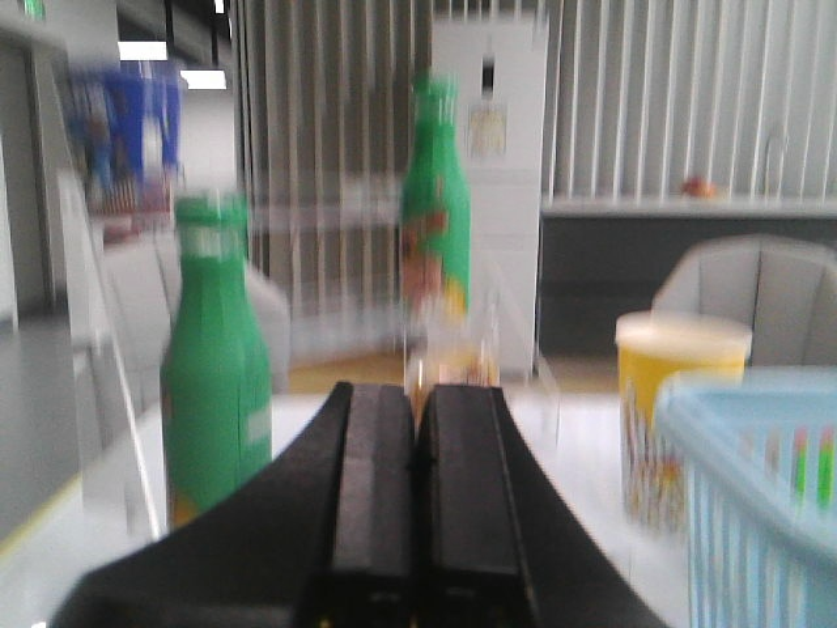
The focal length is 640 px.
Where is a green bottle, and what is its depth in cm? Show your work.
Pixel: (216, 366)
Endpoints: (164, 361), (268, 361)
Span in pixels = 268 - 164 = 104 px
Physical span: about 6.0 cm
Depth = focal length * physical span / span in pixels = 640 * 6.0 / 104 = 36.9 cm
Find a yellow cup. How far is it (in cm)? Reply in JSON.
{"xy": [661, 346], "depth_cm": 57.9}
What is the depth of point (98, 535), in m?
0.59
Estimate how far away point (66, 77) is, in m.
0.46
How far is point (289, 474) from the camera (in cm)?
8.5
